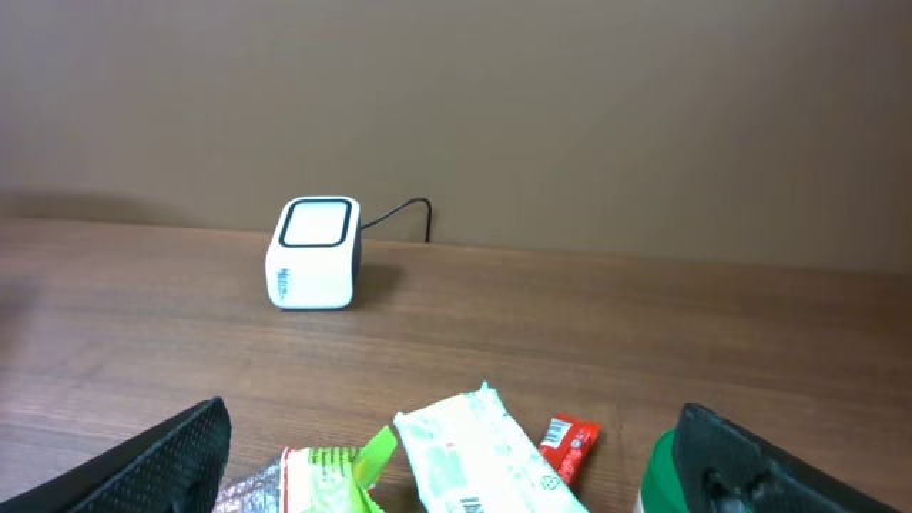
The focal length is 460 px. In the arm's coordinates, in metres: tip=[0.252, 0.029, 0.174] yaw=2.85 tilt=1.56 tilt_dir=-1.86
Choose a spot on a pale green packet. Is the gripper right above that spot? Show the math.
Pale green packet: pixel (315, 479)
Spot straight below the gripper: below the image
Error right in the image ≈ -0.071 m
Error up in the image ≈ 0.099 m
Image right, in the arm's axes = (cos(yaw), sin(yaw)) = (cos(2.85), sin(2.85)) = (-0.958, 0.287)
Image up, in the arm's axes = (-sin(yaw), cos(yaw)) = (-0.287, -0.958)
Move = error right · image right + error up · image up = -0.071 · (-0.958, 0.287) + 0.099 · (-0.287, -0.958) = (0.040, -0.115) m
New position = tip + move = (0.252, 0.029) + (0.040, -0.115) = (0.292, -0.086) m
Length of the move = √(0.040² + (-0.115)²) = 0.122 m
Lined up (within 0.02 m)? 0.122 ≥ 0.02, so no
